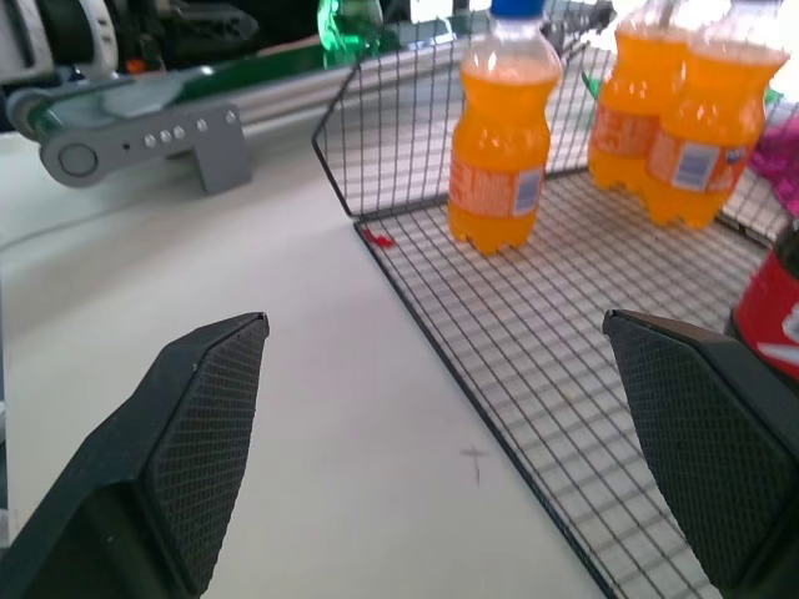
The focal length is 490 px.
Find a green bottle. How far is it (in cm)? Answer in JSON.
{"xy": [347, 24], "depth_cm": 49.2}
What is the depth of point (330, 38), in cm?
49.4
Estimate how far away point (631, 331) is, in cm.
9.3
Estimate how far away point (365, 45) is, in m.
0.484
